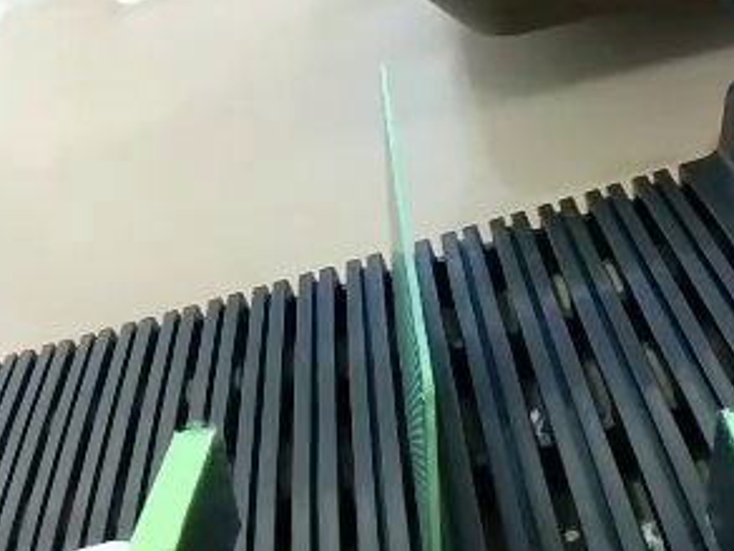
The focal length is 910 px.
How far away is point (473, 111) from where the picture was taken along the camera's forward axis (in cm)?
37.7

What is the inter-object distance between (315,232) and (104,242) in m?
0.103

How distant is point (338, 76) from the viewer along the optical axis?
46.1 centimetres

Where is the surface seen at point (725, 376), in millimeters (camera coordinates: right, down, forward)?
(84, 25, 203)

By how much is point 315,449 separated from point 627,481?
7.8cm

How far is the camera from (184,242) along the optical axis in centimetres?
35.7

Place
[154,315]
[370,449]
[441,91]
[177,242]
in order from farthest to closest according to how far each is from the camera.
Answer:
[441,91]
[177,242]
[154,315]
[370,449]

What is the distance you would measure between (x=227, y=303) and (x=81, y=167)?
0.196 metres

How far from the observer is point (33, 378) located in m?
0.287

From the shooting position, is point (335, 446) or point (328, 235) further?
point (328, 235)

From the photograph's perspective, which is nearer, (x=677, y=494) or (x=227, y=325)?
(x=677, y=494)

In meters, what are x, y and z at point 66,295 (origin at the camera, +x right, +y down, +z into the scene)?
(-0.121, 0.010, 0.351)

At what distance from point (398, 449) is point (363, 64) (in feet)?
0.954

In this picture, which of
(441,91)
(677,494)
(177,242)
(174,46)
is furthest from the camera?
(174,46)

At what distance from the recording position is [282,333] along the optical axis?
0.877 feet

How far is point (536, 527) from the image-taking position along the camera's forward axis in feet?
0.616

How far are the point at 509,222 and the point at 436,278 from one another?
34mm

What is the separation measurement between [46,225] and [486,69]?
0.221 meters

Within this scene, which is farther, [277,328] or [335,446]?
[277,328]

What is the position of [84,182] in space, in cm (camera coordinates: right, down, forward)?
(-14.4, -4.5, 44.5)

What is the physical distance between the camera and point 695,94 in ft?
1.091

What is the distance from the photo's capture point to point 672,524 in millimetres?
174

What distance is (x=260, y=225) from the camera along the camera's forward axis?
351 mm
